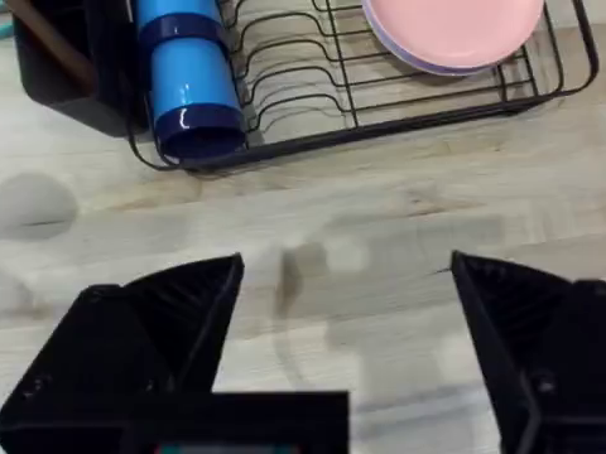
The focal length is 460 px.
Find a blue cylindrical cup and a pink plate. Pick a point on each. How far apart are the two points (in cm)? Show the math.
Blue cylindrical cup: pixel (193, 96), depth ≈ 36.9 cm
Pink plate: pixel (457, 33), depth ≈ 44.4 cm
Offset in the image plane ≈ 24.3 cm
Depth offset = 44.4 − 36.9 = 7.5 cm
Straight-line distance = √(offset in the image plane² + depth offset²) = √(24.3² + 7.5²) = 25.4 cm
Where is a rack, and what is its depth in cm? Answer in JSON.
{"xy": [328, 92], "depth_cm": 47.3}
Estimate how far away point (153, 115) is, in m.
0.39
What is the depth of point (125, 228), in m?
0.44
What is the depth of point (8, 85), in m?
0.45
